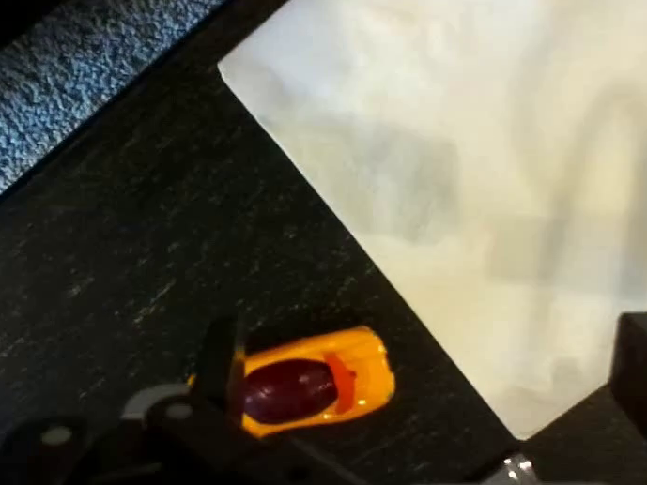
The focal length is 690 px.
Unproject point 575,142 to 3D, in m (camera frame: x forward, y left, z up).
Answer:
(0.222, -0.080, 0.032)

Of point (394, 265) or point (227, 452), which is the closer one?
point (227, 452)

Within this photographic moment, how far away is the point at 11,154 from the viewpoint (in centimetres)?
65.1

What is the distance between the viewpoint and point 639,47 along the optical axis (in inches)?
8.46

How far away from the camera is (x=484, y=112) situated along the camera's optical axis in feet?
0.725

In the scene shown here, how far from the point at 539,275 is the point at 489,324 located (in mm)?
23

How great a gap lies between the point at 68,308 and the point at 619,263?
189 millimetres

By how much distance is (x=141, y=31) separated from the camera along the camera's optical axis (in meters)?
0.634

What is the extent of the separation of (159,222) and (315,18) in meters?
0.084

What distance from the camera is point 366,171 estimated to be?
0.226 m

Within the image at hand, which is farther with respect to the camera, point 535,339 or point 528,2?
point 535,339

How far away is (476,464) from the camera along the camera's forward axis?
249 mm

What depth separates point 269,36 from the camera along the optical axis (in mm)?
218

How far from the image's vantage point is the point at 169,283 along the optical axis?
0.779 feet

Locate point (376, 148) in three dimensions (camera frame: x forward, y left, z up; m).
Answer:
(0.225, -0.017, 0.030)

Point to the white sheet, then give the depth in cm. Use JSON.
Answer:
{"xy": [589, 132], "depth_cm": 22.1}

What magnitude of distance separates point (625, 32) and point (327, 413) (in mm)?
152

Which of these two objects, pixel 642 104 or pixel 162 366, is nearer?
pixel 642 104
